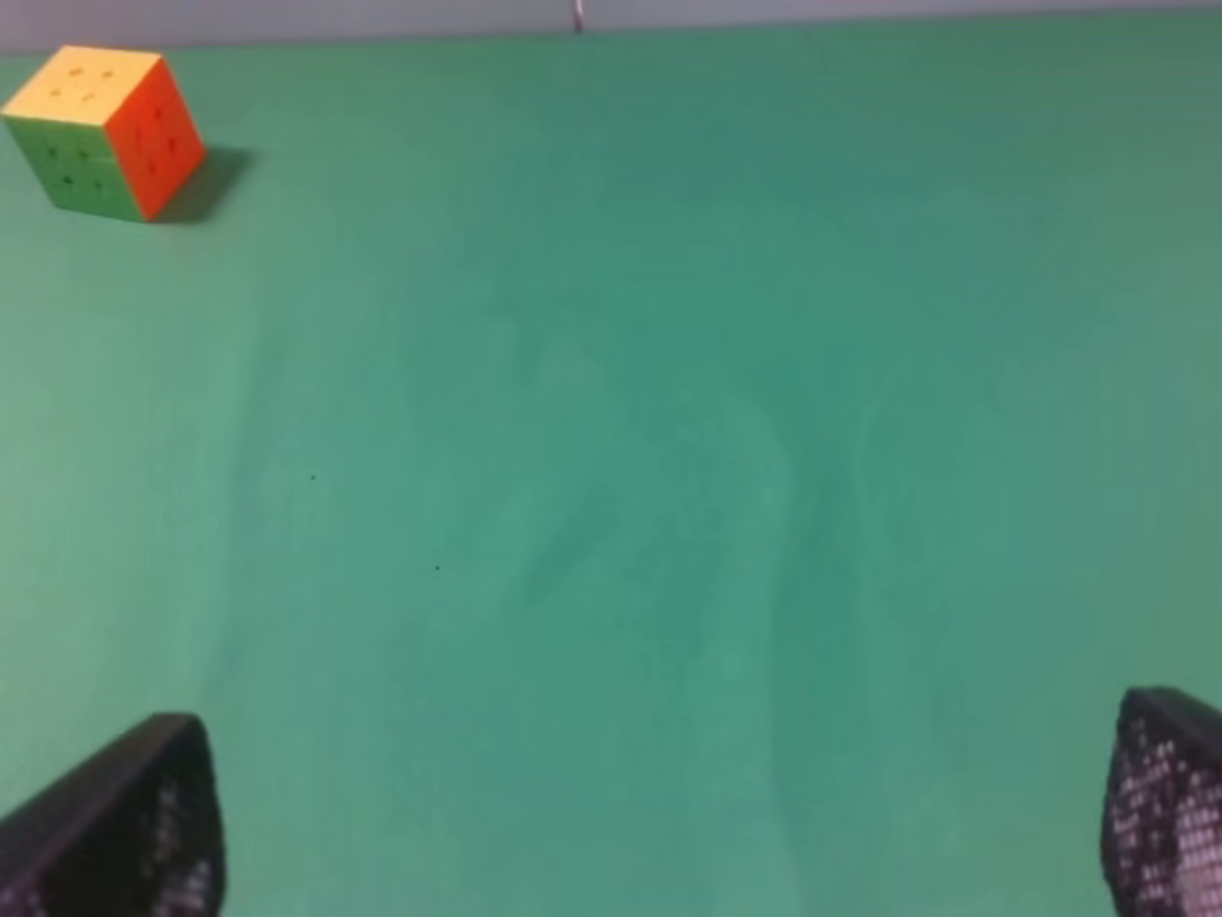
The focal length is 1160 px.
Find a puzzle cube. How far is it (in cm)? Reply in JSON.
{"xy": [105, 130], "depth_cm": 53.4}
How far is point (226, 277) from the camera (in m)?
0.541
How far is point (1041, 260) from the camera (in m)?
0.520
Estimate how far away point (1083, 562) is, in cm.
41.7
